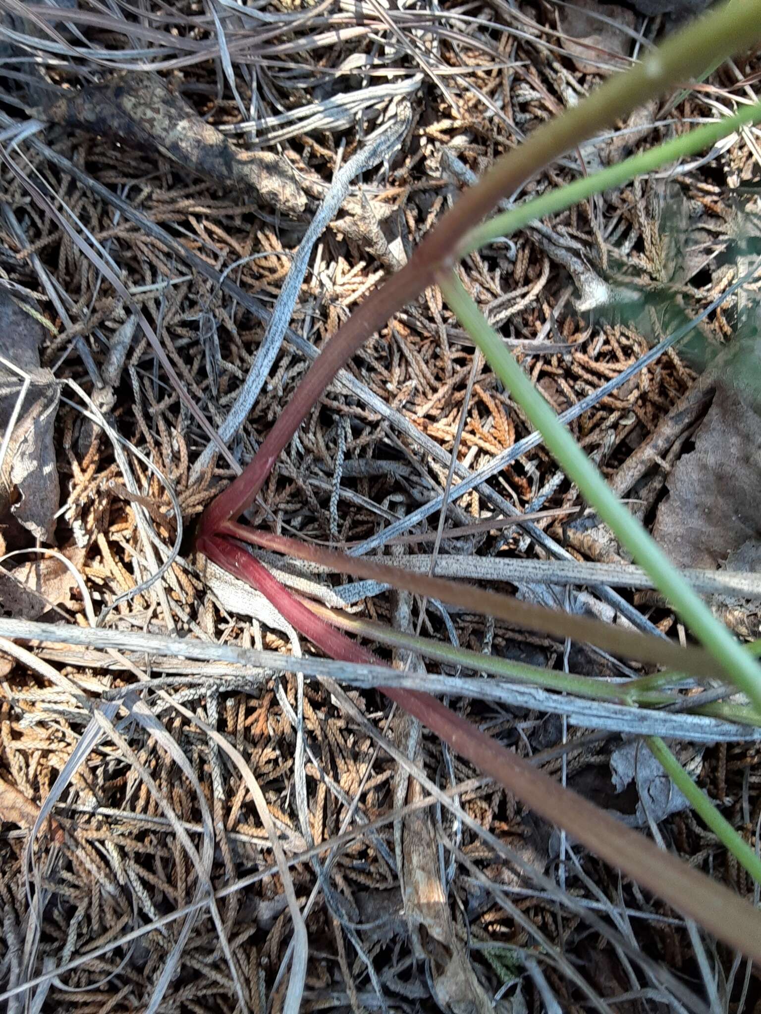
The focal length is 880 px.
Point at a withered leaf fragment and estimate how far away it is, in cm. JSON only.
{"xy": [175, 137], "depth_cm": 13.1}
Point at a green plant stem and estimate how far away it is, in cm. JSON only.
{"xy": [493, 663], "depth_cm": 11.4}
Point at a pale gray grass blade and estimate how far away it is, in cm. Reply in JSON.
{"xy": [294, 283], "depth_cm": 13.4}
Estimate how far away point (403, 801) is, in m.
0.129
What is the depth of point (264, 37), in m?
0.135
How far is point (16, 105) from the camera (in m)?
0.131
